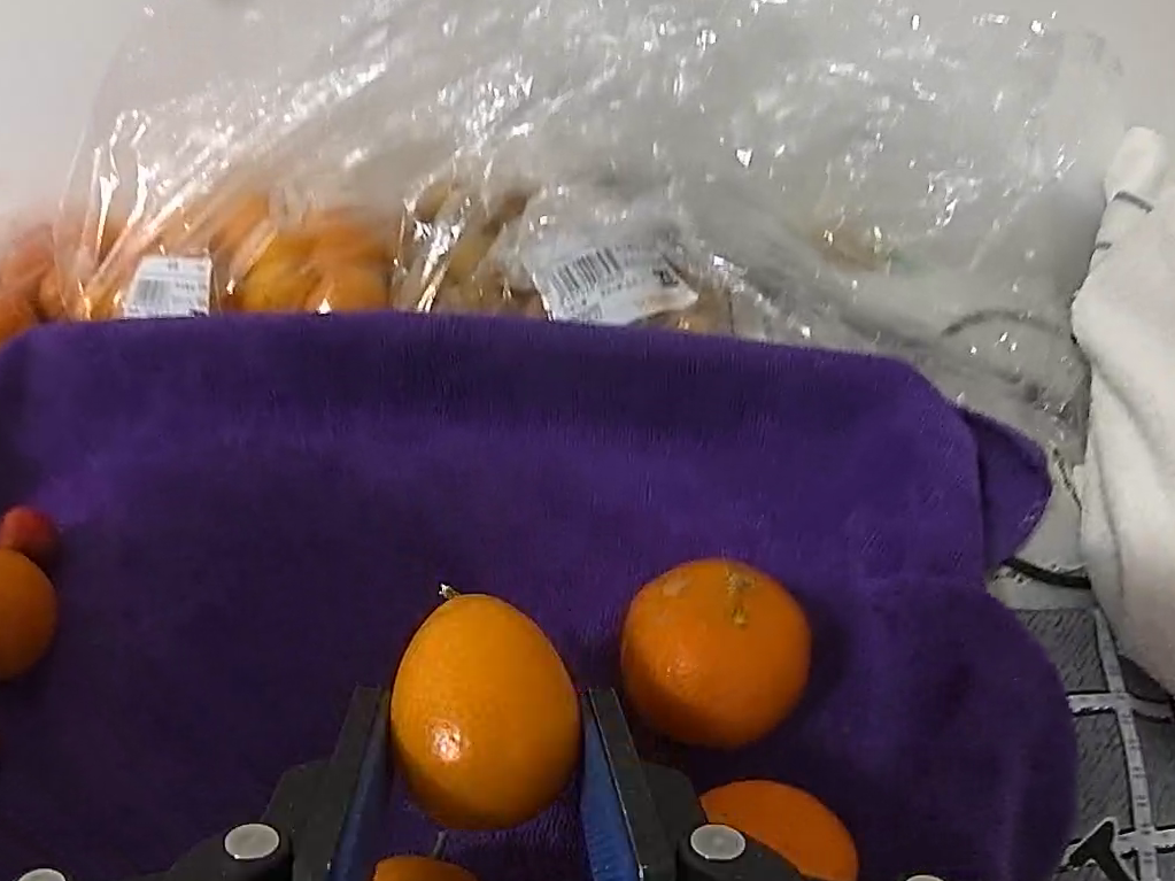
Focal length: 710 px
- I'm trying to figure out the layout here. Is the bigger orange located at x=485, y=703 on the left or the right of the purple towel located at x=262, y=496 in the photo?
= right
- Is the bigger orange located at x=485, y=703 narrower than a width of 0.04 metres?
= Yes.
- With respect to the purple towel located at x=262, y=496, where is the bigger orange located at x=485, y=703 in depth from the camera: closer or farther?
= closer
